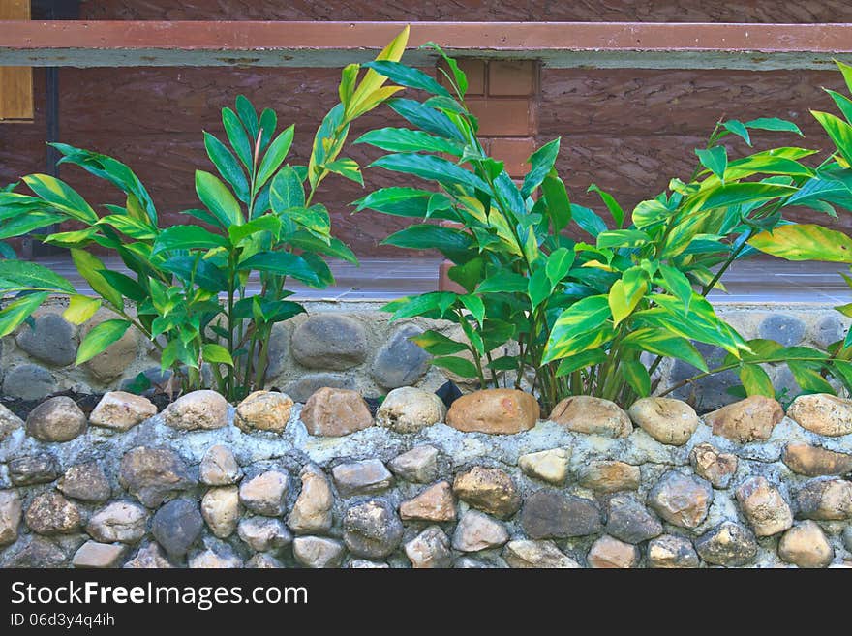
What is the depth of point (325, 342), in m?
2.898
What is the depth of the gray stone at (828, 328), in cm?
292.0
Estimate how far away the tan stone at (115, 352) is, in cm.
291.0
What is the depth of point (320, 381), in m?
2.922
